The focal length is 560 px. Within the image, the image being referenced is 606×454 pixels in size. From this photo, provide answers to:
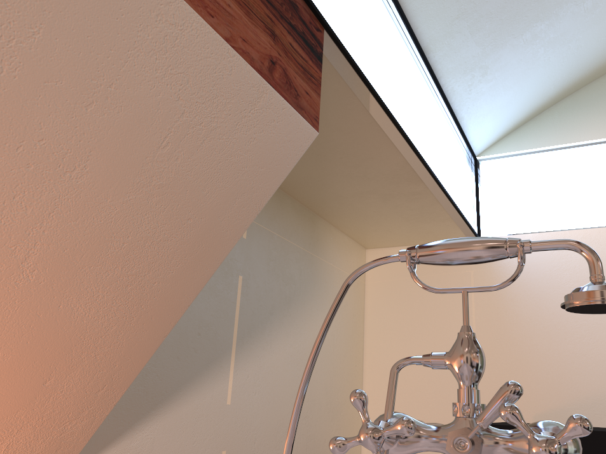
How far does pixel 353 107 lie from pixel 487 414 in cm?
176

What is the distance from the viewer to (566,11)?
10.2 feet

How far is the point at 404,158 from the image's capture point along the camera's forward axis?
2592 mm

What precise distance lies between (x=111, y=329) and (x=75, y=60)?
70 centimetres

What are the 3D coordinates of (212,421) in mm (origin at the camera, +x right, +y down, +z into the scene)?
(-377, 807, 2301)

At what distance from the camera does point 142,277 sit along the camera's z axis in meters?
1.40

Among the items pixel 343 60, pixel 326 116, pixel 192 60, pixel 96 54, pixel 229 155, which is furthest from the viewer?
pixel 326 116

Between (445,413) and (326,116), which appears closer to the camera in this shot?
(326,116)

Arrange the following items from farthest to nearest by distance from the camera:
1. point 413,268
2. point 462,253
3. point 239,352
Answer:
point 239,352, point 413,268, point 462,253

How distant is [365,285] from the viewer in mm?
4009

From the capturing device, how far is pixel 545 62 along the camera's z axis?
3420 millimetres

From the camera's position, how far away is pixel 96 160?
1.14 m

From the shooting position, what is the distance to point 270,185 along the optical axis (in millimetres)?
1569

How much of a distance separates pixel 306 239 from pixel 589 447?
5.68ft

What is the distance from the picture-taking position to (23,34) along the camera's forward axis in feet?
3.07

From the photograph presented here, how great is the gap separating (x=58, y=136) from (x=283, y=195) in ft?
6.66

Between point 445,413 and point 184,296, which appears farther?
point 445,413

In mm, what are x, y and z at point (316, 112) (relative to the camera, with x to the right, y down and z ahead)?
(38, -325, 1613)

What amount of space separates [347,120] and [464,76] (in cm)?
123

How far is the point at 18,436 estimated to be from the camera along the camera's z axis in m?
1.40

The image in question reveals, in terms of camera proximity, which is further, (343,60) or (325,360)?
(325,360)

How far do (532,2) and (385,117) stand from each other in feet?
4.32

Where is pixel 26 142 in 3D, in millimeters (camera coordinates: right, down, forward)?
(-500, -153, 1023)
